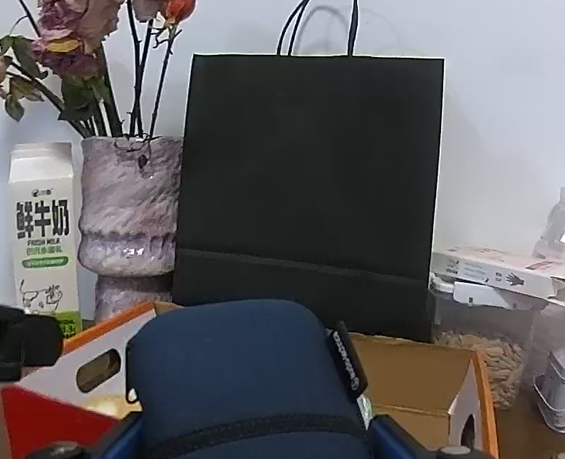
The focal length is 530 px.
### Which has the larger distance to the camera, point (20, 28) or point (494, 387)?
point (20, 28)

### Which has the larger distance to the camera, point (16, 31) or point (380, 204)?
point (16, 31)

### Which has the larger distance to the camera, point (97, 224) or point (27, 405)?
point (97, 224)

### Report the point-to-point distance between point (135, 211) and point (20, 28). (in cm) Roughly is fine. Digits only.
40

